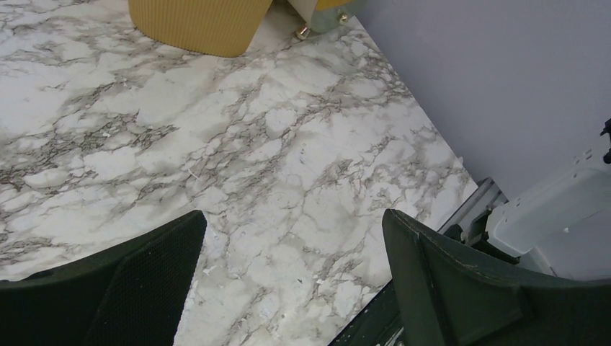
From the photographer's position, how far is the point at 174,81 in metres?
0.49

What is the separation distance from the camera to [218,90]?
1.697 feet

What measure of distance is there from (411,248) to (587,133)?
0.71m

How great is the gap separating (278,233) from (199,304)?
0.465ft

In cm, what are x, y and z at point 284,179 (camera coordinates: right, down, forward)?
(-3.9, 0.5, 50.7)

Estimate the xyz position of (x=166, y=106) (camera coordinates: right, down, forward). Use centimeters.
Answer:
(-21.2, -10.5, 46.3)

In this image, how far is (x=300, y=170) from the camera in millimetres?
528

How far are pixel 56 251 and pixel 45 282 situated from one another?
0.36m

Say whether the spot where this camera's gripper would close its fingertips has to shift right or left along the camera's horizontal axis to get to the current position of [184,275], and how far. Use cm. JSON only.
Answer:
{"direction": "left", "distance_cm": 4.2}

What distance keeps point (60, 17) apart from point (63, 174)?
24.5 centimetres

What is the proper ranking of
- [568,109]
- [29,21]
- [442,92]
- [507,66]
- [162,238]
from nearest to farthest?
[162,238]
[29,21]
[568,109]
[507,66]
[442,92]

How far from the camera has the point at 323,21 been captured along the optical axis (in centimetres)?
63.0

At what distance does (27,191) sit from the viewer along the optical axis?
34.7 centimetres

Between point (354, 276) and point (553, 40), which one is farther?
point (553, 40)

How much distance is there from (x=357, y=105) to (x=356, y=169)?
15.7cm

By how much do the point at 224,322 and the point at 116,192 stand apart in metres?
0.21

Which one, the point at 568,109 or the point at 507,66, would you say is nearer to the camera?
the point at 568,109

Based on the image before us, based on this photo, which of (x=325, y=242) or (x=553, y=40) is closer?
(x=325, y=242)

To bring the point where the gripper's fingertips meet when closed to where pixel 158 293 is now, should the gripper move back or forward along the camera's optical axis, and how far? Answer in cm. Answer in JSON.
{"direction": "back", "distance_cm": 4.8}

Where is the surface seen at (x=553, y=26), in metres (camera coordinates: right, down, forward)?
(0.454, -0.279, 0.572)

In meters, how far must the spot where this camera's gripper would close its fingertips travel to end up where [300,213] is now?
0.35

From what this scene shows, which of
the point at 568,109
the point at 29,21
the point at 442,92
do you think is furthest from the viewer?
the point at 442,92

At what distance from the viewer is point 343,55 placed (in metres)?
0.71

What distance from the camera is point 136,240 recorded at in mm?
103

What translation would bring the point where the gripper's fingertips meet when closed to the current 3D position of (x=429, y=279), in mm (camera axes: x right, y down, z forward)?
(45, 13, -53)

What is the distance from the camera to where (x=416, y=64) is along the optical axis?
2.575 ft

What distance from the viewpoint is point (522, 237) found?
1.386 ft
